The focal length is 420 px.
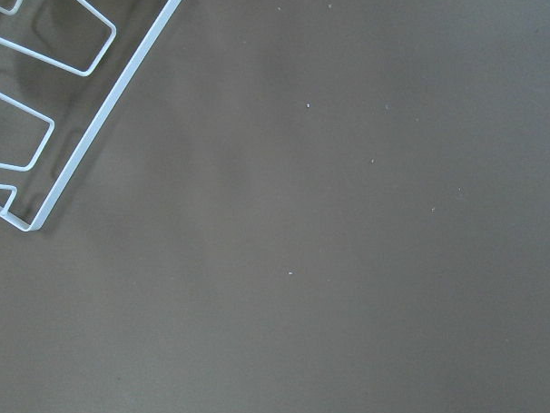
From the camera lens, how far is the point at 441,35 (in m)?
0.32

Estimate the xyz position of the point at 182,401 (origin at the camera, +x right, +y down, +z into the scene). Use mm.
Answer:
(-75, 159, 341)

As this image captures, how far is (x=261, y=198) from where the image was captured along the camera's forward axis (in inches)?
13.13

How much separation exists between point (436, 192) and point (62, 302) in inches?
12.27

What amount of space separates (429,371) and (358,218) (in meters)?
0.13

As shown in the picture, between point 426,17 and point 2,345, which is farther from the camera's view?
point 2,345

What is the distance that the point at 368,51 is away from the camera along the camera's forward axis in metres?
0.33

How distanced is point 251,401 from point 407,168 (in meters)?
0.22

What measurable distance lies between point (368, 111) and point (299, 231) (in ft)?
0.35

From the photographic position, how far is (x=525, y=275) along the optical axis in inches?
12.87

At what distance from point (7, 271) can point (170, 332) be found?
0.14 metres

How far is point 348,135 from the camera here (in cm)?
32.9

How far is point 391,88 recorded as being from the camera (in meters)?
0.33

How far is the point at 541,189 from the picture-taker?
325 mm

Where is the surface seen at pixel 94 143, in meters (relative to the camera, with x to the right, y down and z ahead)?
(-0.144, -0.050, 0.338)

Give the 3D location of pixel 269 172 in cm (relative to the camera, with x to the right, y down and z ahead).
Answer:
(-0.5, -2.6, 33.3)

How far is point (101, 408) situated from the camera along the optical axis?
345mm

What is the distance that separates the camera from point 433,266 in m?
0.33

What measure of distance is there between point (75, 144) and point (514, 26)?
35.3 centimetres
